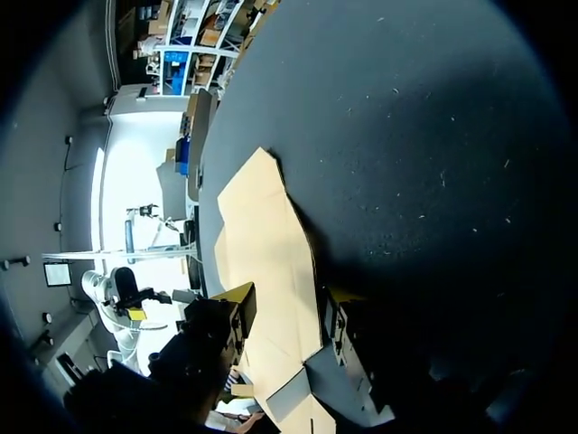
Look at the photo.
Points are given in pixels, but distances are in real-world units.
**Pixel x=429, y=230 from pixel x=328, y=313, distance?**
6.0 cm

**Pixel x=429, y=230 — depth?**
5.3 cm

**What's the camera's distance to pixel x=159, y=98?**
232.5 cm

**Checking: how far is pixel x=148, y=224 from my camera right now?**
226.7 cm

